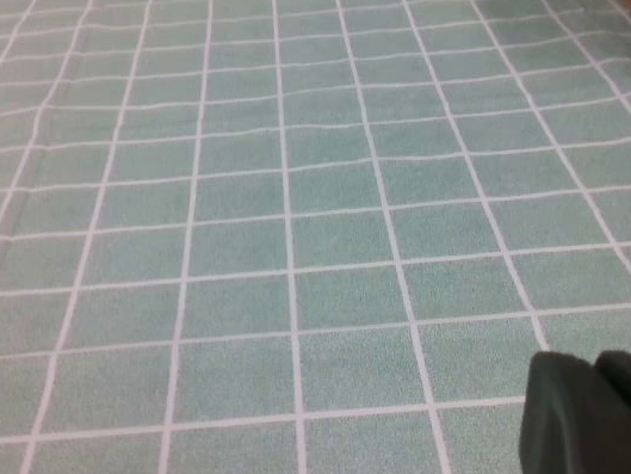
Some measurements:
How much farther than the surface at (292, 215) is the surface at (174, 104) from the camera?
Answer:
3.7 inches
For this image, determine the depth of the surface at (85, 336).
Answer:
12.3 inches
What depth does the camera see the surface at (400, 155) at?
Answer:
15.8 inches
20 inches — is the surface at (185, 386) closer than that to the camera? Return a boolean.
Answer:
true
Q: distance between the surface at (174, 104) and the surface at (185, 386)?
Answer:
9.0 inches
camera to the surface at (542, 389) distance pls
Answer:
4.1 inches
Tell me the distance between the surface at (542, 389) and the surface at (85, 336).
Answer:
9.7 inches
Camera distance of the surface at (119, 19)?
Answer:
22.4 inches
